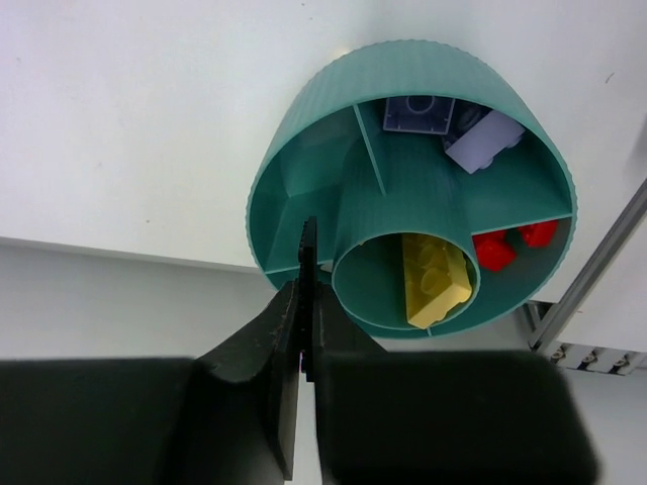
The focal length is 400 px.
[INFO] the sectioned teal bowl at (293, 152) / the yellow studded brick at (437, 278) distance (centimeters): 11
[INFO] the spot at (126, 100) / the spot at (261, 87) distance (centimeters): 9
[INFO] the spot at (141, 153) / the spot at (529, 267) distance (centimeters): 26
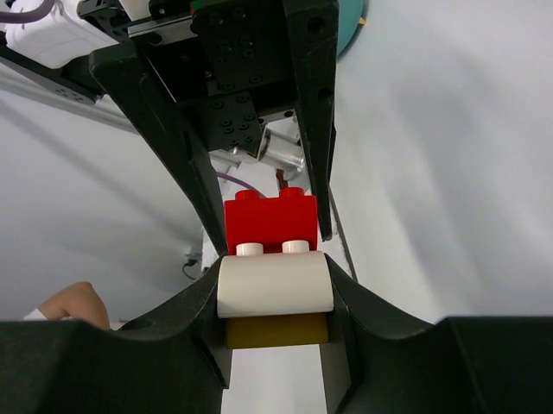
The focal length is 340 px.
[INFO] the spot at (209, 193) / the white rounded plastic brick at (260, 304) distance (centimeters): 10
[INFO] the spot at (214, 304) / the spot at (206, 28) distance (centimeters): 12
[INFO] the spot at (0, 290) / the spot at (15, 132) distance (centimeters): 80
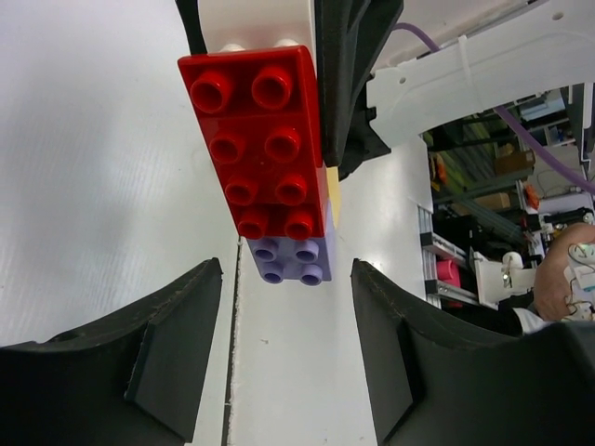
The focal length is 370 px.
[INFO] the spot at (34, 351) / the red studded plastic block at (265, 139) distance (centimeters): 7
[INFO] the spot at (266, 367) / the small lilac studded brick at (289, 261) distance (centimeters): 30
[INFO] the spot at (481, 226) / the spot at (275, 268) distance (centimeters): 294
